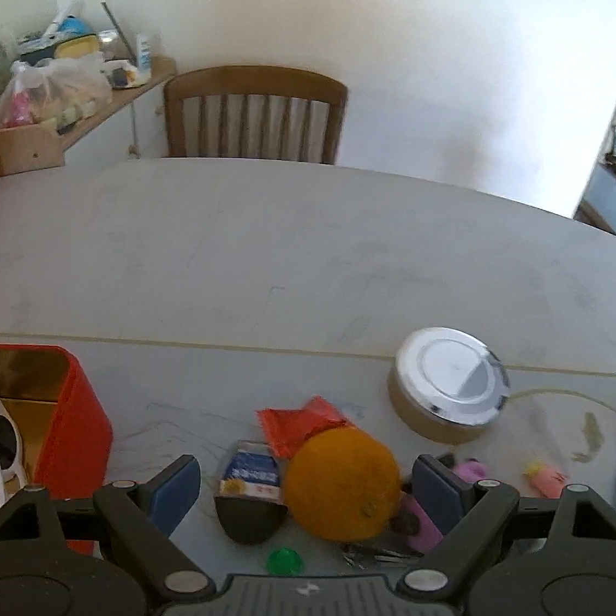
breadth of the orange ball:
5 cm
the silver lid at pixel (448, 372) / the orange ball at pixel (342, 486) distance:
11 cm
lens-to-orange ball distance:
17 cm
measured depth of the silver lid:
24 cm
